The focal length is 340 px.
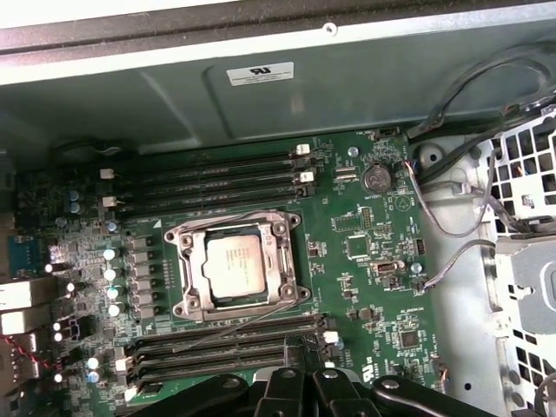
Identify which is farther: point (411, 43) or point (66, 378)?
point (66, 378)

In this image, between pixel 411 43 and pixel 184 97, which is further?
pixel 184 97

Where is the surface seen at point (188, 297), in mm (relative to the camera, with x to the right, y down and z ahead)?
(-66, 62, 252)

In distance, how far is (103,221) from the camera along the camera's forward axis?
0.853 ft

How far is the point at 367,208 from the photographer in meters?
0.264

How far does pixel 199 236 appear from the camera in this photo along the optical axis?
10.00 inches

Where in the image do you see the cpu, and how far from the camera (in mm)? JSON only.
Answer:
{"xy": [236, 268], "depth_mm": 252}

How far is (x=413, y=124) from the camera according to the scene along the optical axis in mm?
264

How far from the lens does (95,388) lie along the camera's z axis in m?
0.253

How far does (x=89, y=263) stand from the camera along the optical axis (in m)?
0.259

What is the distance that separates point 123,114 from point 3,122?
0.197 feet

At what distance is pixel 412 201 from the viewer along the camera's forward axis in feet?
0.871

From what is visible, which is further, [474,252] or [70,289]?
[474,252]

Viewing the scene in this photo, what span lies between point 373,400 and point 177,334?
18.6 cm

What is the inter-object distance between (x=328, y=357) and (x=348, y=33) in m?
0.209

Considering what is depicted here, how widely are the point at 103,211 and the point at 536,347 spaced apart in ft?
1.091

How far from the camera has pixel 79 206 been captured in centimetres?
25.6

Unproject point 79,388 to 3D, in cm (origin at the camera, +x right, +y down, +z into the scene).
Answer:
(-14.8, 13.1, 25.3)
